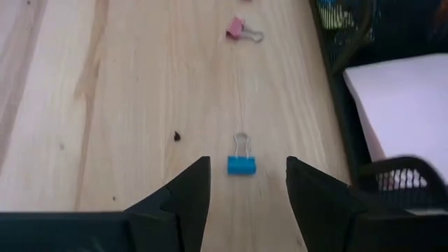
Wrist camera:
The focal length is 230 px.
Operator: In gripper-forward terms, how far away is the pink binder clip @ [237, 30] from the tips?
(A) 6.6 inches
(B) 3.1 inches
(C) 13.9 inches
Robot: B
Operator: How much should the claw move across and up or down to aim at the pink binder clip @ [237, 30]?
(A) 0.1 inches to the left, 2.5 inches down
(B) 0.1 inches to the left, 2.5 inches up
Robot: B
